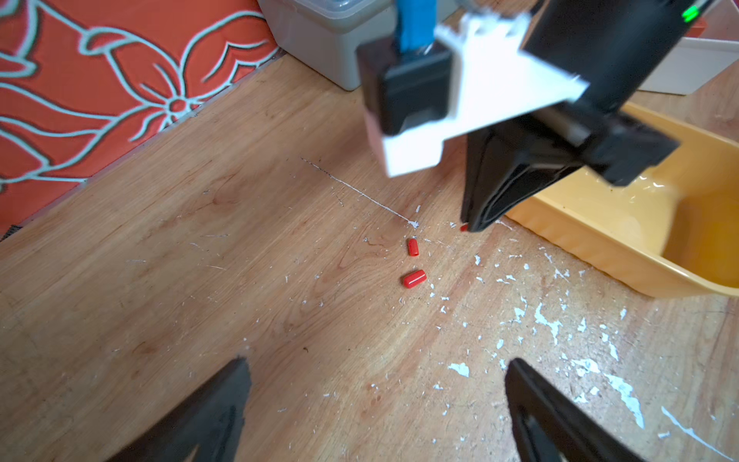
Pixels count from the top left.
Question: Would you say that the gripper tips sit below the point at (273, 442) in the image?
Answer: No

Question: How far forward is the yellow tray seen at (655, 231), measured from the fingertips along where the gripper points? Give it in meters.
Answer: Around 0.183 meters

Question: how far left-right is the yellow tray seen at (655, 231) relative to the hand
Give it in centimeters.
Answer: 30.6 centimeters right

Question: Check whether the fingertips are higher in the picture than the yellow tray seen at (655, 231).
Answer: No

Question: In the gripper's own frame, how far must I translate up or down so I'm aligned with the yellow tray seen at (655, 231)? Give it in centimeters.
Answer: 4.6 centimeters down

